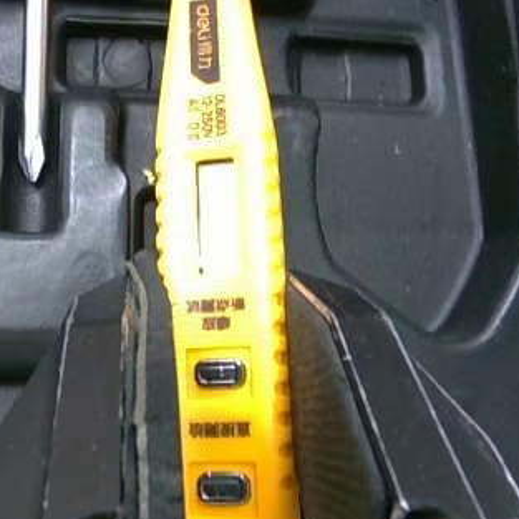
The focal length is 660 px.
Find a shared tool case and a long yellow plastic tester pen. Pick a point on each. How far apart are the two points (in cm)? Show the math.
Shared tool case: pixel (468, 178), depth ≈ 12.8 cm
Long yellow plastic tester pen: pixel (223, 264), depth ≈ 9.6 cm
Offset in the image plane ≈ 5.4 cm
Depth offset = 12.8 − 9.6 = 3.2 cm
Straight-line distance = √(offset in the image plane² + depth offset²) = √(5.4² + 3.2²) = 6.3 cm
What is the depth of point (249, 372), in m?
0.09
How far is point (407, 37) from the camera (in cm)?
13.1
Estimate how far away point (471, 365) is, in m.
0.11
